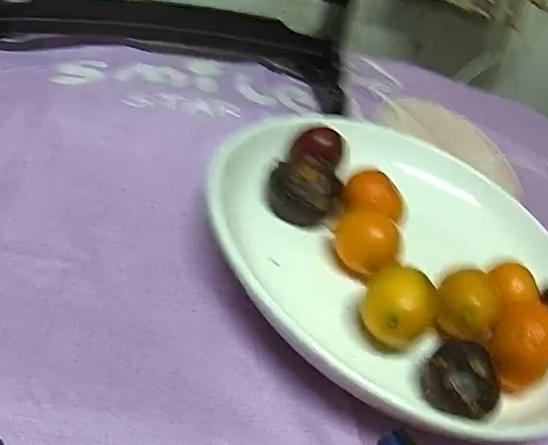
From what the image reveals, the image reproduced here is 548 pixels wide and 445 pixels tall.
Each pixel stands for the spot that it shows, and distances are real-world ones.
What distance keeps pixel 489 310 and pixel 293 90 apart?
30.0 centimetres

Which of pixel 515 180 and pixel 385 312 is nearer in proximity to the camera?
pixel 385 312

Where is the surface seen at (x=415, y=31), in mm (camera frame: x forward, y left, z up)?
(1106, -360, 473)

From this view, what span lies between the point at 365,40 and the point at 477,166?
770 millimetres

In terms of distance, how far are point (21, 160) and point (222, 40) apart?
253 millimetres

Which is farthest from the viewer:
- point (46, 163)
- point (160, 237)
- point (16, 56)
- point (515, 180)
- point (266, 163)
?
point (515, 180)

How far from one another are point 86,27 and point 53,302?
323mm

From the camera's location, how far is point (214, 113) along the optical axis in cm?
36.8

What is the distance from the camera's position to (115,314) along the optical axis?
8.08 inches

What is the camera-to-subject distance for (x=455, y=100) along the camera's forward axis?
568 millimetres

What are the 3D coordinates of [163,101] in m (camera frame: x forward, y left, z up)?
(0.364, 0.082, 0.095)

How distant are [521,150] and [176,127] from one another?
40.0cm

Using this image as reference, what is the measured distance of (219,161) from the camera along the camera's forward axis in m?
0.266

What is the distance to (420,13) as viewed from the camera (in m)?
1.077

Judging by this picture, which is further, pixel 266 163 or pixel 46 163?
pixel 266 163

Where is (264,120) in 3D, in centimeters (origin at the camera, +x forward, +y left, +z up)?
(38.2, 0.6, 8.1)

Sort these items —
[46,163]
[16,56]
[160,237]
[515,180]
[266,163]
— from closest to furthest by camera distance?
[160,237] → [46,163] → [266,163] → [16,56] → [515,180]

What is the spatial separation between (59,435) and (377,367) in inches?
5.66

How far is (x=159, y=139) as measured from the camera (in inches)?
12.75

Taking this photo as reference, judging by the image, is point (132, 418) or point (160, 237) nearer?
point (132, 418)

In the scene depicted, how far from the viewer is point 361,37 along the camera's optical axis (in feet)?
3.641

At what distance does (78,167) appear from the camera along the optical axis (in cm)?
27.9

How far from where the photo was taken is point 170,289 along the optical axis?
0.226 m
